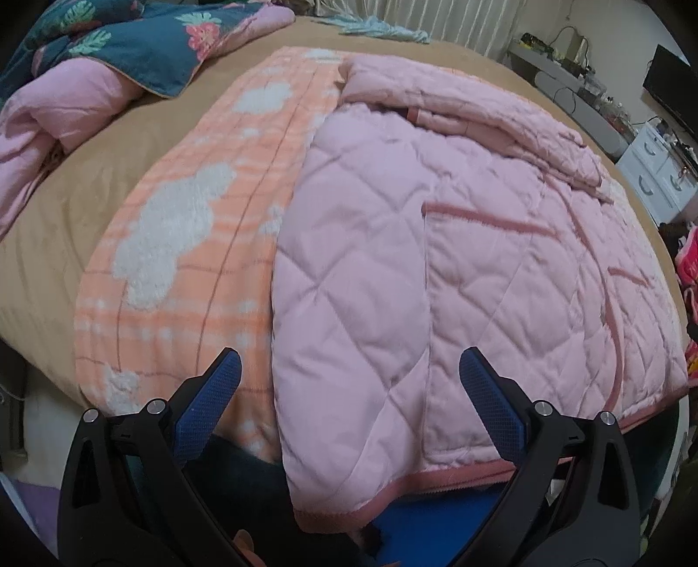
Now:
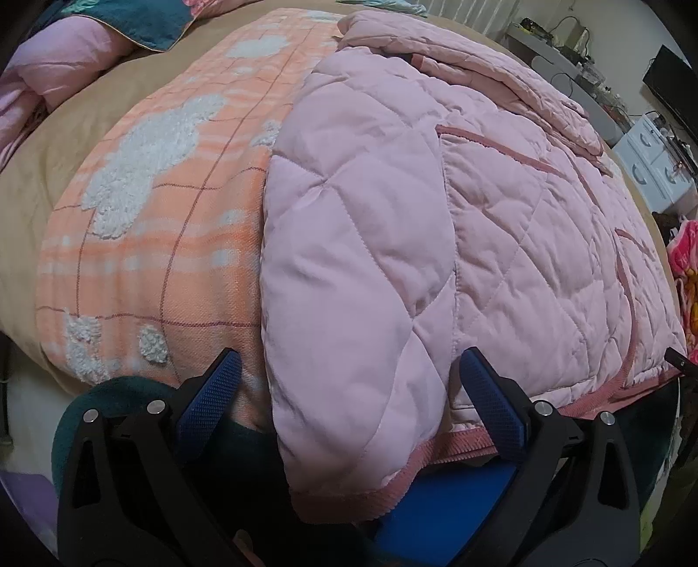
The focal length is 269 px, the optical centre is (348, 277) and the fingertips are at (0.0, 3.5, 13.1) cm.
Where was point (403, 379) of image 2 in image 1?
[375, 438]
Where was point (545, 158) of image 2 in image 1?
[534, 211]
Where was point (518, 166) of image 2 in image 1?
[500, 237]
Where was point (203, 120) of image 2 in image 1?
[215, 196]
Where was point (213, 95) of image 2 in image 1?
[223, 165]
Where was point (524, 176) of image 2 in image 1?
[504, 248]
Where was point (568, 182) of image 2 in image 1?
[553, 238]
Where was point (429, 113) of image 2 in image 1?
[418, 188]
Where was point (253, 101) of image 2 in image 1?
[259, 173]
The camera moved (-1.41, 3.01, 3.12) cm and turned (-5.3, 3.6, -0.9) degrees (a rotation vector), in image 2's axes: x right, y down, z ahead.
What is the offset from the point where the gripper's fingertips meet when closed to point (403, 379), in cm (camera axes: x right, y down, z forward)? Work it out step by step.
Match in image 1: (375, 438)
Lens distortion: large, but it has little effect on this depth
Without the rotation = (375, 438) rotated by (5.3, -3.6, 0.9) degrees = (355, 406)
Parallax in x = 355 - 403 = -48 px
Pixels from centre = 355 - 348 = 7 px
Depth = (focal length * move right - pixels from centre * move ahead) / parallax = (269 * (-1.41) - 7 * 3.12) / (-48) = (-379.29 - 21.84) / (-48) = -401.13 / (-48) = 8.4 cm
Right of the camera ≈ 1.8 cm
Down from the camera ≈ 3.4 cm
From the fingertips = (right, down, depth) - fingertips = (1.8, 3.4, 8.4) - (0.0, 3.5, 13.1) = (1.8, -0.1, -4.7) cm
If I closed now, would that point be between the fingertips? maybe
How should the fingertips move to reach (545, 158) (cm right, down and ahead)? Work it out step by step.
Match in image 1: (534, 211)
Lens distortion: too large to triangulate
Depth ≈ 17.9 cm
Right of the camera ≈ 18.0 cm
Down from the camera ≈ -10.9 cm
From the fingertips = (right, down, depth) - fingertips = (18.0, -10.9, 17.9) - (0.0, 3.5, 13.1) = (18.0, -14.4, 4.8) cm
If I closed now, would that point be between the fingertips? no
